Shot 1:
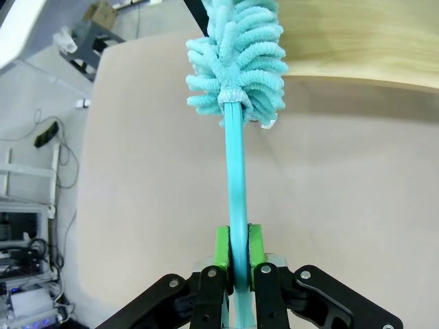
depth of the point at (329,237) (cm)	35.9
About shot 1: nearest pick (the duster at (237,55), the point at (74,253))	duster at (237,55)
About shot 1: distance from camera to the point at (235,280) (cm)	12.5
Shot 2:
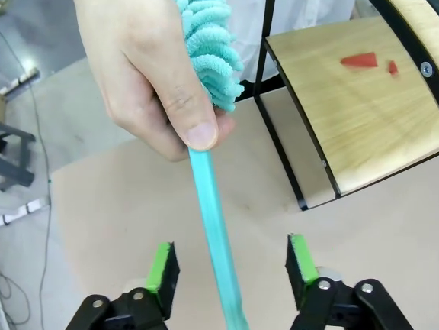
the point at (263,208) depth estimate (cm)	41.7
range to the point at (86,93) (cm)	155.8
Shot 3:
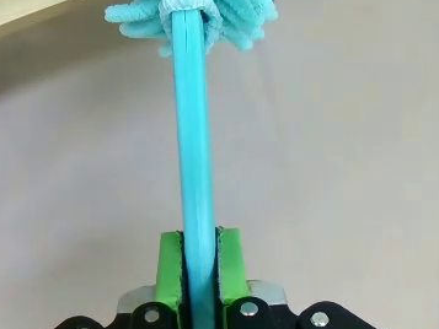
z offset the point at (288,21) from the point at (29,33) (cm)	7.4
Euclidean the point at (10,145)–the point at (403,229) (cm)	38.5
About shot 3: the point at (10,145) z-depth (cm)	33.2
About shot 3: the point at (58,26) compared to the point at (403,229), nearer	point at (58,26)
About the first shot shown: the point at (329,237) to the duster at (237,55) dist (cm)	32.6
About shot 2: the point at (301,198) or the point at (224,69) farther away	point at (301,198)
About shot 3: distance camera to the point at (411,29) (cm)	46.5
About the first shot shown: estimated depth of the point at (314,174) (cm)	37.7
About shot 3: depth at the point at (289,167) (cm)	40.3
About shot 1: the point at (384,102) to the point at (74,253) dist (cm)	192.5
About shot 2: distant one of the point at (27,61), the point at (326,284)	point at (27,61)
